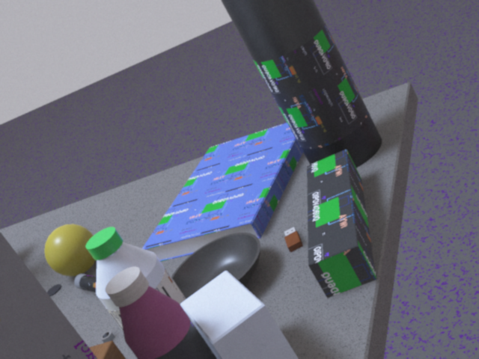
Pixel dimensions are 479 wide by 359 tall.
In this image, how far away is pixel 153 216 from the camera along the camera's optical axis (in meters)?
1.033

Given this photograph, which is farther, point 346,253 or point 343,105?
point 343,105

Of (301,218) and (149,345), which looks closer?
(149,345)

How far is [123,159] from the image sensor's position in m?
3.970

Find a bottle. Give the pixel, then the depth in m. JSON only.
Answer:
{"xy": [154, 320], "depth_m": 0.565}

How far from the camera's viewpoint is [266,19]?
0.787m

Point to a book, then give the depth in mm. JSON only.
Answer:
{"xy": [228, 192], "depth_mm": 921}

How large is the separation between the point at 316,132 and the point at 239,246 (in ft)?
0.503

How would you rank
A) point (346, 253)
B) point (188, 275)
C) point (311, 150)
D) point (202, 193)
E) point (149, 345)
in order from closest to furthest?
1. point (149, 345)
2. point (346, 253)
3. point (188, 275)
4. point (311, 150)
5. point (202, 193)

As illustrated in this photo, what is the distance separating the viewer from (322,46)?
0.812 meters

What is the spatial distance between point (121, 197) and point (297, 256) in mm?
463

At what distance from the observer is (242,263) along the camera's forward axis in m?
0.797

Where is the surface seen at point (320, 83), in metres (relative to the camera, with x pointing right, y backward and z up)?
(0.087, -0.818, 0.103)

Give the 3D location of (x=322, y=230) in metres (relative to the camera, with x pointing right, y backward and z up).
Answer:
(0.076, -0.700, -0.047)

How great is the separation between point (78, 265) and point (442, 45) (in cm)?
249.7

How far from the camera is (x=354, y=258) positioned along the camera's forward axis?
0.657 metres

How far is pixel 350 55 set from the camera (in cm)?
358.7

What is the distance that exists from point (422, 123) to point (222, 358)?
219.2 cm

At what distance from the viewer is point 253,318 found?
22.80 inches
